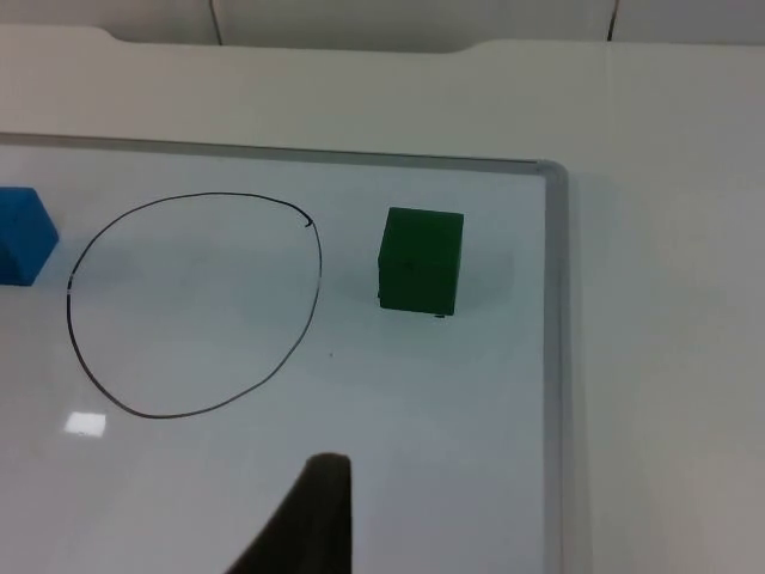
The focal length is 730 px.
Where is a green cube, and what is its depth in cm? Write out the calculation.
Location: (421, 260)
Edges: (414, 311), (424, 209)
Span in pixels = sqrt((424 - 414)^2 + (311 - 209)^2) = 102 px
Physical span: about 6.7 cm
Distance from the camera = focal length * physical span / span in pixels = 730 * 6.7 / 102 = 48.0 cm
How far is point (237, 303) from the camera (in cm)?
49.7
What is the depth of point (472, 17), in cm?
70.9
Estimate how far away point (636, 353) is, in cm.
45.6
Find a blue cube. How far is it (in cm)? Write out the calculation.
Location: (24, 236)
Edges: (29, 188), (29, 285)
Span in pixels = 285 - 188 = 97 px
Physical span: about 6.7 cm
Distance from the camera = focal length * physical span / span in pixels = 730 * 6.7 / 97 = 50.4 cm
